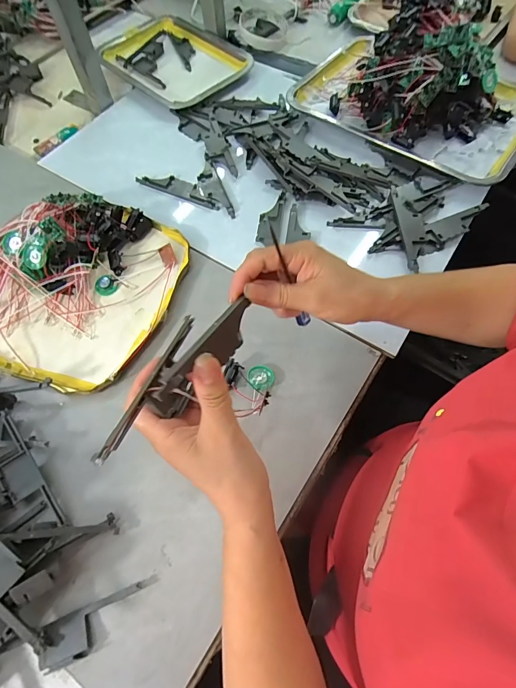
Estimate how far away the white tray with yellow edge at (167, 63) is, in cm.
66.2
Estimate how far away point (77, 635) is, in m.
0.309
